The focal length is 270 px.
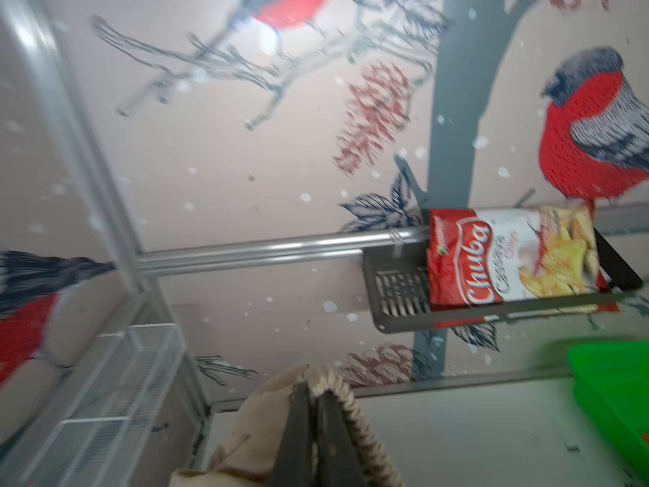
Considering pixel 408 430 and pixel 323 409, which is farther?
pixel 408 430

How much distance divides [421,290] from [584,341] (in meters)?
0.581

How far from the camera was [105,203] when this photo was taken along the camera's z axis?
421mm

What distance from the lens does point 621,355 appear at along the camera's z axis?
0.669 metres

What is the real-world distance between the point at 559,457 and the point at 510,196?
1.645 ft

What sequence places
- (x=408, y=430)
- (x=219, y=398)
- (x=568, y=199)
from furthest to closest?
(x=219, y=398), (x=408, y=430), (x=568, y=199)

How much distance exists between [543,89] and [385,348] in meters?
0.569

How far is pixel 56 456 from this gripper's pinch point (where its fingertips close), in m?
0.383

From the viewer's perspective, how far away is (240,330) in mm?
620

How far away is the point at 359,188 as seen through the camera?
1.627 ft

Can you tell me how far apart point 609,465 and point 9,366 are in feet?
3.226

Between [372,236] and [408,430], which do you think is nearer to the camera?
[372,236]

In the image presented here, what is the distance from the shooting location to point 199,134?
418 millimetres

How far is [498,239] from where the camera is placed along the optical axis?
44.1cm

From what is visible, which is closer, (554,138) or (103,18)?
(103,18)

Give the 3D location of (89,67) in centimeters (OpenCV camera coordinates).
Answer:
(-32.6, -22.8, 35.7)

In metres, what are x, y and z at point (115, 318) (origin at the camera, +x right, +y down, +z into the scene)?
(-0.345, 0.116, 0.436)

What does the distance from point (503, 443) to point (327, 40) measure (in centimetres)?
79.1

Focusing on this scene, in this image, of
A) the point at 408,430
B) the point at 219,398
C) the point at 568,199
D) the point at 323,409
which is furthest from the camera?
the point at 219,398

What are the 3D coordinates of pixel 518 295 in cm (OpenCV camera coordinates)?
(29.5, 7.4, 43.5)

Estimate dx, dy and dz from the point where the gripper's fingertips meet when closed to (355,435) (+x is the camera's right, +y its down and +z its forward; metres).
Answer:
(0.016, 0.014, 0.003)

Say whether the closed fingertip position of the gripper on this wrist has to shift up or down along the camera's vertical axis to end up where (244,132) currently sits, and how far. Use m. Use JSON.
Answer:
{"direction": "up", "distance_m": 0.215}

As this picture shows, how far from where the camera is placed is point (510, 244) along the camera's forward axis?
443 mm

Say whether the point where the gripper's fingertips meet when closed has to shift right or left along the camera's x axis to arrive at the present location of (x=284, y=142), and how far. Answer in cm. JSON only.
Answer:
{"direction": "left", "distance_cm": 6.1}

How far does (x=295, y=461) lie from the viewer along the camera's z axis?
0.208 feet

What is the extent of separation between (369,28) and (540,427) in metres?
0.809

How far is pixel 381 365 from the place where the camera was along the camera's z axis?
71.7cm
